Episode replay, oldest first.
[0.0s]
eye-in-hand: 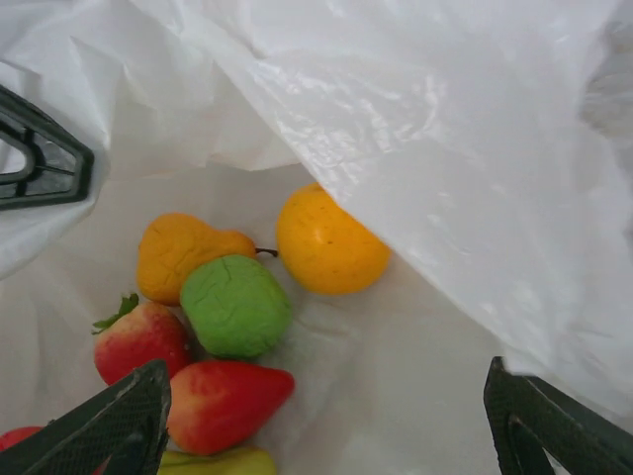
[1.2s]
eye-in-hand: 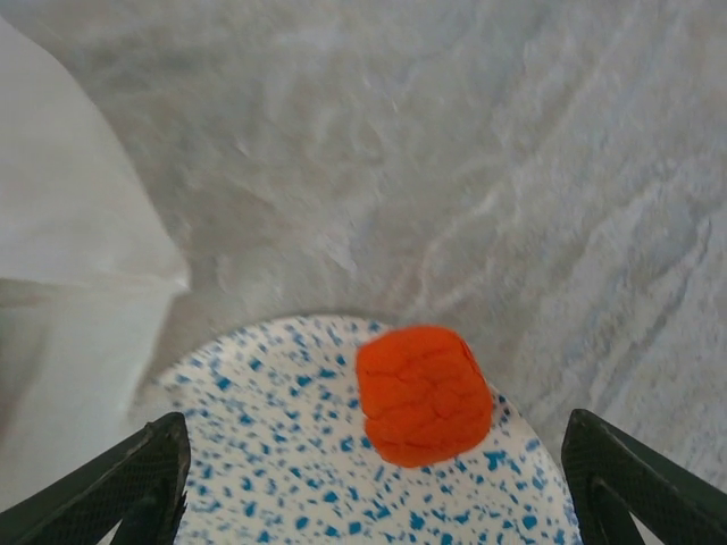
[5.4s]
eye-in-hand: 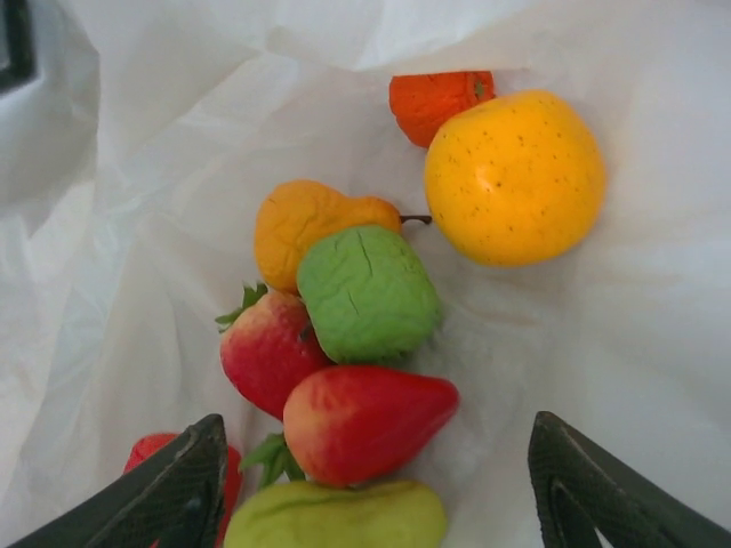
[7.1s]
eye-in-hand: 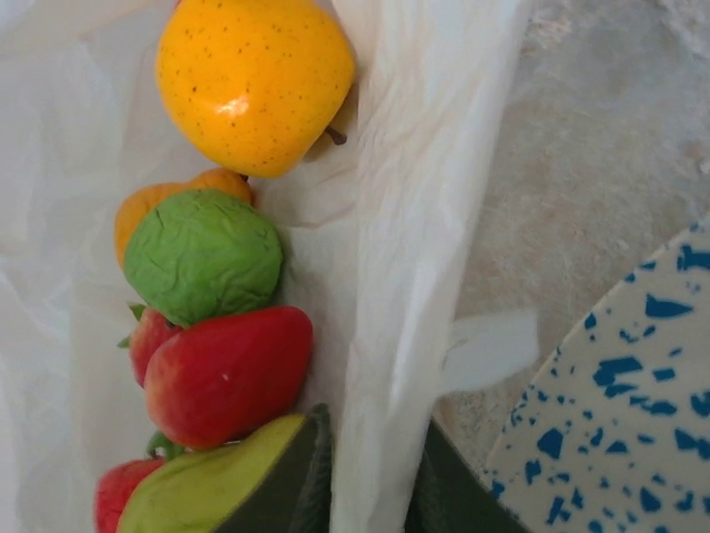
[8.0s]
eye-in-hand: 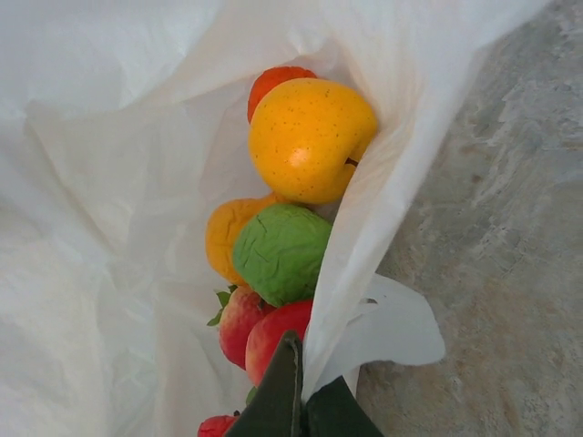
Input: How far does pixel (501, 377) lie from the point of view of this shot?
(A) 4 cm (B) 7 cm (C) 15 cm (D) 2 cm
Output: C
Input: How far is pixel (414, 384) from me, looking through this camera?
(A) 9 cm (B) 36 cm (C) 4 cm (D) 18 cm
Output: D
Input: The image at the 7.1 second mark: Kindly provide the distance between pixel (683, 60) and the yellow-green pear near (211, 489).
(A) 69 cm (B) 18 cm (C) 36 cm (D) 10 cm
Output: B
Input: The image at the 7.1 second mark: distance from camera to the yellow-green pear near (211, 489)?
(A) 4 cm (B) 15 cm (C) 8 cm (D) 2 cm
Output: B
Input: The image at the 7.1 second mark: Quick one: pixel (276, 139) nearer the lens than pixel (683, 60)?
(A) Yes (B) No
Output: B
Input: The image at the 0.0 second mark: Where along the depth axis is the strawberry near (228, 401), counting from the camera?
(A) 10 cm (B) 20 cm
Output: B
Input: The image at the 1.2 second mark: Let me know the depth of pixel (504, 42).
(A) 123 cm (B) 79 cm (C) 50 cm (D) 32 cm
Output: D
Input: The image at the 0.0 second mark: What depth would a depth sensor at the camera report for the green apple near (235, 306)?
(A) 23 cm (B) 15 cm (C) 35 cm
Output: A
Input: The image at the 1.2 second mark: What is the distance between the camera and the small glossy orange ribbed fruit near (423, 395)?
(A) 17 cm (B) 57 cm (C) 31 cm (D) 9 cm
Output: A
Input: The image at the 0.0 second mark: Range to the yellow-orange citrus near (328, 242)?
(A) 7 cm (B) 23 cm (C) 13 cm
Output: B
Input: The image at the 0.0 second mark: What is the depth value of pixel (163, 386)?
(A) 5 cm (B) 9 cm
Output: B
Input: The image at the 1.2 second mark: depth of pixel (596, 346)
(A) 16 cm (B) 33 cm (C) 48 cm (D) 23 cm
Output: D
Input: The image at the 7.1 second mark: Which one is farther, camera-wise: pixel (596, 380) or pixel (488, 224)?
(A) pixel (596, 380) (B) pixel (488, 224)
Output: B
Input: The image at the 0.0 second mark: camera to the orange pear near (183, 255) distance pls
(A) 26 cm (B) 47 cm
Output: A
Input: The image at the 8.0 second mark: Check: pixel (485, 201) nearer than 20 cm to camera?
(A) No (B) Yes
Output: B
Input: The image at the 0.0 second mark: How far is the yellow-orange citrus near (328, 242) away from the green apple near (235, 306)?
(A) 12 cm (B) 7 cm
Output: B
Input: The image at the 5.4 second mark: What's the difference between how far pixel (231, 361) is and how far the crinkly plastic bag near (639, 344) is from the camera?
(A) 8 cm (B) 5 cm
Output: B
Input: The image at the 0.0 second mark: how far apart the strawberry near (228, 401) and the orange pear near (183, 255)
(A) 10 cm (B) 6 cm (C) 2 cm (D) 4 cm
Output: A
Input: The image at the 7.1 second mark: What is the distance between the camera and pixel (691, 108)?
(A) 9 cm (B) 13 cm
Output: A
